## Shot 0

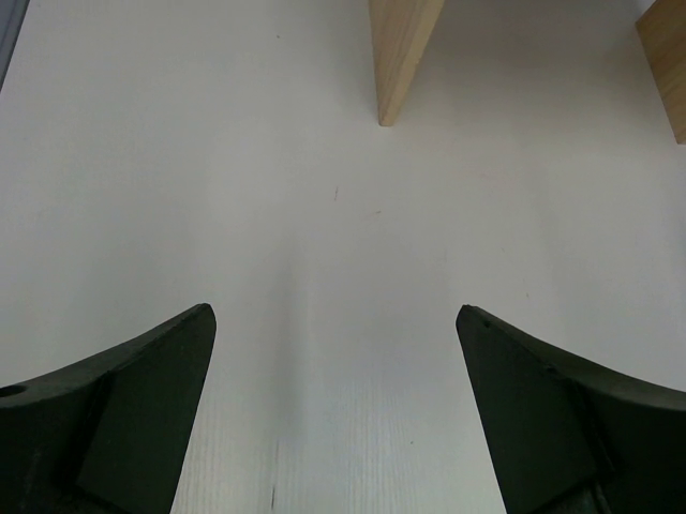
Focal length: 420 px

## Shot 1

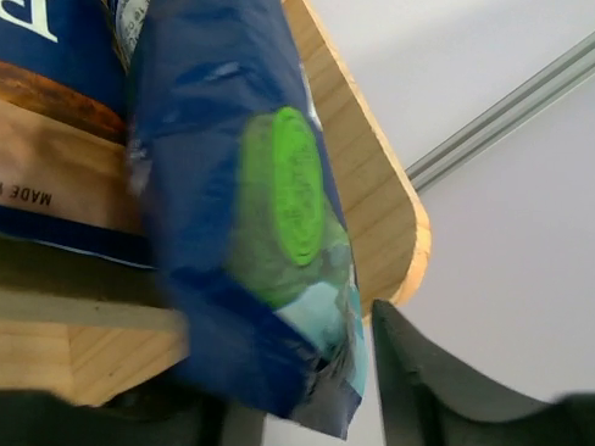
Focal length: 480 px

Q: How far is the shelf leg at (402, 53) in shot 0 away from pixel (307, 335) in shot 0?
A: roughly 0.272 meters
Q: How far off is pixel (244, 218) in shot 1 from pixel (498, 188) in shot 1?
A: Looks like 0.601 meters.
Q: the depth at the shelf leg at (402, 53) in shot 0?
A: The camera is 0.380 meters from the shelf leg at (402, 53) in shot 0.
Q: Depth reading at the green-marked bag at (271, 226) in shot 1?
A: It's 0.078 meters away.
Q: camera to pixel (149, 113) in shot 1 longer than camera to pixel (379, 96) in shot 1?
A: No
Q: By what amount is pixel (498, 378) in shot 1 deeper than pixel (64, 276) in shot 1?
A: About 0.423 meters further away.
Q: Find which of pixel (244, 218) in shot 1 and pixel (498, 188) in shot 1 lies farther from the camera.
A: Pixel (498, 188) in shot 1, by depth.
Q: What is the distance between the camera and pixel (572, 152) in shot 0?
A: Approximately 0.488 meters.
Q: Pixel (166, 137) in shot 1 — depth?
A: Maybe 0.085 meters.
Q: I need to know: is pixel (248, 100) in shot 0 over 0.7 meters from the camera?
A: No
